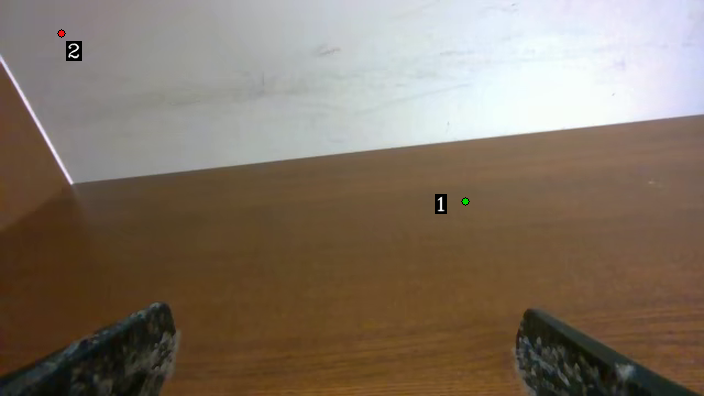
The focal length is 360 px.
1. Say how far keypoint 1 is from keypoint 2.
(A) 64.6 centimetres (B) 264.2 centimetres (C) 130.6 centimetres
(A) 64.6 centimetres
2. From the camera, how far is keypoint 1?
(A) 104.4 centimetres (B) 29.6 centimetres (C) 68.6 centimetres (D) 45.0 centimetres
(D) 45.0 centimetres
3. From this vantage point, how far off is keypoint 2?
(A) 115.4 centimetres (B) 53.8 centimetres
(B) 53.8 centimetres
